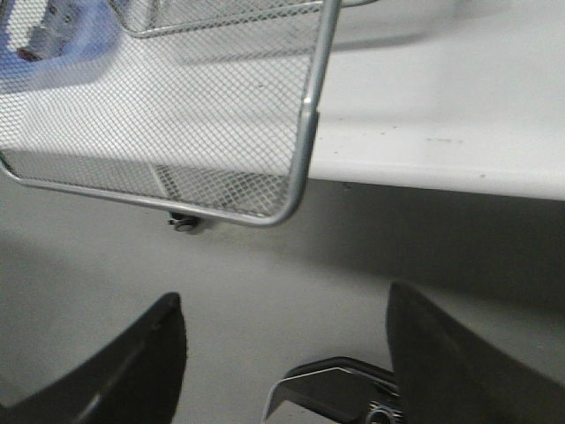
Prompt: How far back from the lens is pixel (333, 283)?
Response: About 107.5 cm

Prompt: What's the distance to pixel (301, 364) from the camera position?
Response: About 106.9 cm

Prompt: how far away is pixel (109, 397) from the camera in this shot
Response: About 6.9 cm

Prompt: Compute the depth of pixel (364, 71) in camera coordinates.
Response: About 29.1 cm

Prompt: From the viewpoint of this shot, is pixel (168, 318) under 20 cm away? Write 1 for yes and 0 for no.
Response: 1

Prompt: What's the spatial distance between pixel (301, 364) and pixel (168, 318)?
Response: About 104.4 cm

